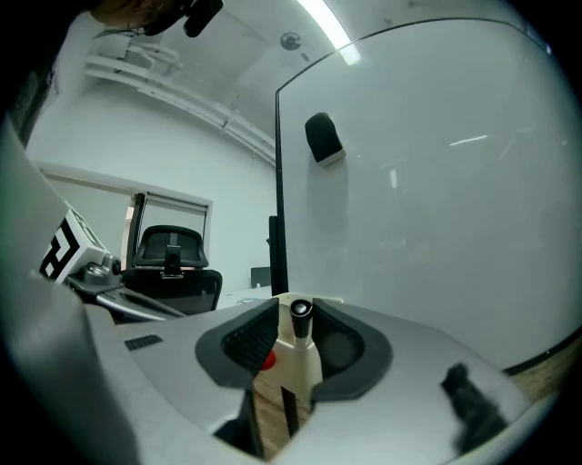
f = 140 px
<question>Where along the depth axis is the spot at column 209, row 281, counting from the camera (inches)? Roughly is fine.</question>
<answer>~25 inches.</answer>
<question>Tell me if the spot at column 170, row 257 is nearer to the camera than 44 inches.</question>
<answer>Yes.</answer>
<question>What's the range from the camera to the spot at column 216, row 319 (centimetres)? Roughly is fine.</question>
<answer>~6 centimetres.</answer>
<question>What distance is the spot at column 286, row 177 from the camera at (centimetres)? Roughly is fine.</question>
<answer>~31 centimetres.</answer>
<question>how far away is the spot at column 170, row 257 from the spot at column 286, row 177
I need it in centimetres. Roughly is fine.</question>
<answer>~56 centimetres.</answer>
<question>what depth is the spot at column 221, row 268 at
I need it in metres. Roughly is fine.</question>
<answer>~1.50 metres.</answer>
